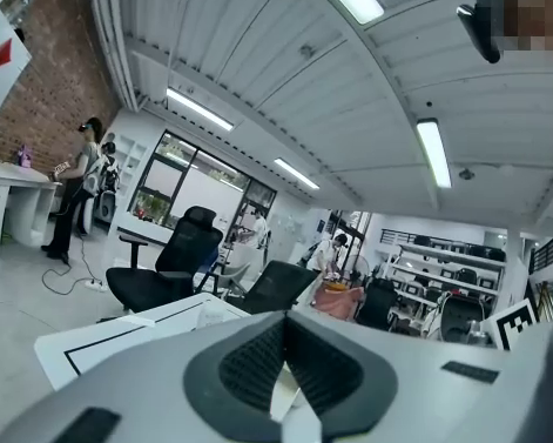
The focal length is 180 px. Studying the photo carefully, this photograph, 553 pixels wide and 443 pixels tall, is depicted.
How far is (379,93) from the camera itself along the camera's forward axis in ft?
4.84

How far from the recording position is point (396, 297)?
7.790 ft

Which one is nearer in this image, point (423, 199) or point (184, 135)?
point (423, 199)

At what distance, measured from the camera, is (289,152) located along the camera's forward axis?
3191mm

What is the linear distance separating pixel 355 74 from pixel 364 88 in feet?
0.63

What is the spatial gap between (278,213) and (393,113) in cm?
340.6

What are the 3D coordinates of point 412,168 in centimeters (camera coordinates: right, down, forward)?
(209.8, -83.6, 228.5)

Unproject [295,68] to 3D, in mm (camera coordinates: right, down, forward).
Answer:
(194, -1692, 1617)

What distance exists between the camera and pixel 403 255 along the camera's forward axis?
3033mm

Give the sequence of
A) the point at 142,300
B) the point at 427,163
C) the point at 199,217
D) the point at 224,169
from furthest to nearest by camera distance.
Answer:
the point at 224,169 → the point at 427,163 → the point at 199,217 → the point at 142,300

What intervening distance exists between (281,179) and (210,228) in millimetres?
3639

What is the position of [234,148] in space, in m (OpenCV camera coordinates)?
(-1.018, -1.752, 4.063)

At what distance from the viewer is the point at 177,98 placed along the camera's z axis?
7.044 ft

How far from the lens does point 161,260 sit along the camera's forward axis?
4.409 ft

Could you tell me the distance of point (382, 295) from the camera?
2466 mm

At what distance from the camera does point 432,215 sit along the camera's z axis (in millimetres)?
2809

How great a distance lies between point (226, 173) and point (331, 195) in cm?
264.6

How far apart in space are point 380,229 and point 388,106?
3407 millimetres

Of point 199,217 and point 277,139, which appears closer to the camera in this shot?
point 199,217

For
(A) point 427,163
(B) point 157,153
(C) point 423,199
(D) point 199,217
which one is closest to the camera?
(D) point 199,217

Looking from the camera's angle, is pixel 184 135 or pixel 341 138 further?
pixel 184 135

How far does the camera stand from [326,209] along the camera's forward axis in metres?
4.53

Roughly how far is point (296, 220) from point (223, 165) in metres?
2.36
